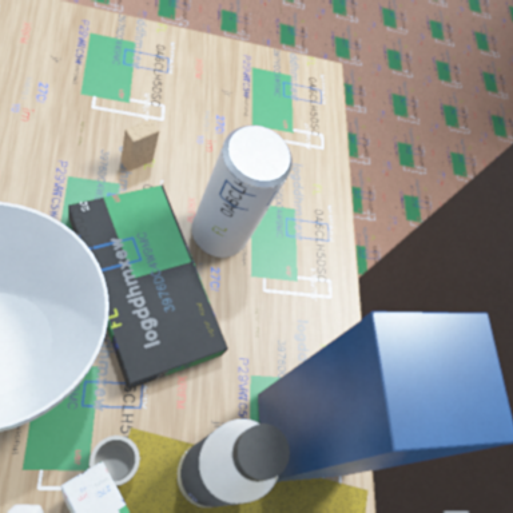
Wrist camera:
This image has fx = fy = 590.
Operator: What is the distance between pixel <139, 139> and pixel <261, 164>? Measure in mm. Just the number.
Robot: 134
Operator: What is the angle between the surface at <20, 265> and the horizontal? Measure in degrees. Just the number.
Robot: 52
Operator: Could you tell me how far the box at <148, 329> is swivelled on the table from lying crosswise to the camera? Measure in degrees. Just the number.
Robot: 67
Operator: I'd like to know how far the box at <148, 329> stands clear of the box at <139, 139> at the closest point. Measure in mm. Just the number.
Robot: 31
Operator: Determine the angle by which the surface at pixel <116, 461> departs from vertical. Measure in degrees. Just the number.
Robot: 90
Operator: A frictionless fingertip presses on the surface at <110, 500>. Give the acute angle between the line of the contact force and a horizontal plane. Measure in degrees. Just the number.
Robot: 90
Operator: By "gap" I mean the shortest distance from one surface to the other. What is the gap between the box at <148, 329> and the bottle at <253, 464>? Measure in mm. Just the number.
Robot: 58
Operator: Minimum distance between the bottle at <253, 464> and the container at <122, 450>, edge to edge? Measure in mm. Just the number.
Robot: 32
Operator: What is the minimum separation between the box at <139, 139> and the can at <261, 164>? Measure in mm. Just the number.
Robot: 65
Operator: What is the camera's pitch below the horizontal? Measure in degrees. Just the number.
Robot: 61
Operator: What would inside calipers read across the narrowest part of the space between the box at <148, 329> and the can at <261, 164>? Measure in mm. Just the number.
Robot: 13
